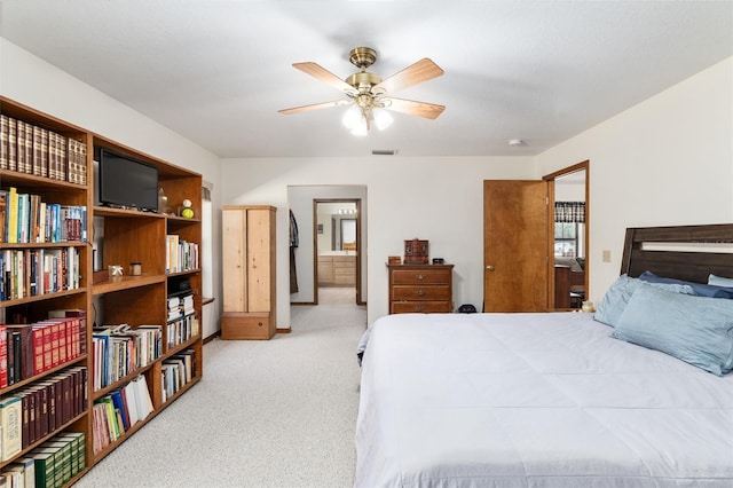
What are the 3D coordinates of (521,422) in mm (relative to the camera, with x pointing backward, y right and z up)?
(-1173, 502, -576)

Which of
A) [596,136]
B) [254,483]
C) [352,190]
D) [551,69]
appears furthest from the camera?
[352,190]

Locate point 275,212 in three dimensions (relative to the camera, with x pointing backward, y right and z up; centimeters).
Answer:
(-474, -119, 41)

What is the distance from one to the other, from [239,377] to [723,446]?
316 centimetres

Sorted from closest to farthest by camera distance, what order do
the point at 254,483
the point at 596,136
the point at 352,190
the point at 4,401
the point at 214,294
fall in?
the point at 4,401 → the point at 254,483 → the point at 596,136 → the point at 214,294 → the point at 352,190

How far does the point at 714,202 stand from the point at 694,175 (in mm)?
227

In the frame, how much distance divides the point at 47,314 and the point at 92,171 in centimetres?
81

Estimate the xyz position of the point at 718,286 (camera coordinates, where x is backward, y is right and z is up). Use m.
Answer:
(-2.07, 2.01, -0.25)

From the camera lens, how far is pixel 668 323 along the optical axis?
6.07 ft

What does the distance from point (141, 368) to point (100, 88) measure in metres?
1.98

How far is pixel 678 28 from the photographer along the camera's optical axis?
1825mm

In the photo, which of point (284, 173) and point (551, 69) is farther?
point (284, 173)

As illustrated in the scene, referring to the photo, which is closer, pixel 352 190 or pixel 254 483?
pixel 254 483

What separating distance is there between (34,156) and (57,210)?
27 centimetres

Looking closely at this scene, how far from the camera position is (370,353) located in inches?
86.3

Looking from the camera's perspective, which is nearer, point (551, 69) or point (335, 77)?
point (335, 77)

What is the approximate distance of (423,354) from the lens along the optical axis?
184 cm

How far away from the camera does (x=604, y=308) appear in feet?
8.26

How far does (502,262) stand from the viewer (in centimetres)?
454

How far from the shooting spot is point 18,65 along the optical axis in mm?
2025

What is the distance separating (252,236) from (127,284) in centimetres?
221

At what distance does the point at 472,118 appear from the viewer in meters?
3.24

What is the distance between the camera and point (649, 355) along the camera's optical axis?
181cm
